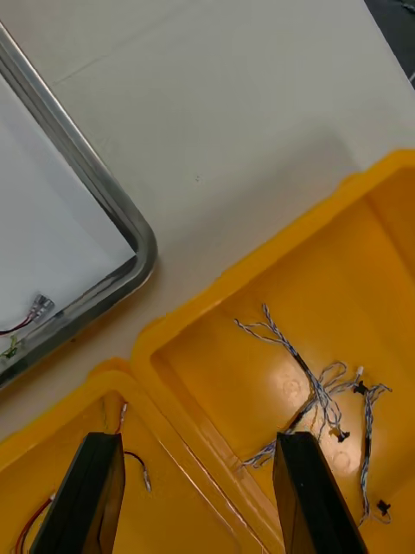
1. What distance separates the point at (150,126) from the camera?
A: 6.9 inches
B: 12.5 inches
B
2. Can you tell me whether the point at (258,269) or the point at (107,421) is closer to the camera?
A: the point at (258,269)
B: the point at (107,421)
A
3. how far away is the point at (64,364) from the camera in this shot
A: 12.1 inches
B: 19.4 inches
A
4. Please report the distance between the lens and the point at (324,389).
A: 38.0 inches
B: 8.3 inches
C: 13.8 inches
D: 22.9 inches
C
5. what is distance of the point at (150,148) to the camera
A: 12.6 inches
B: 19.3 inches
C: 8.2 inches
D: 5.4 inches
A
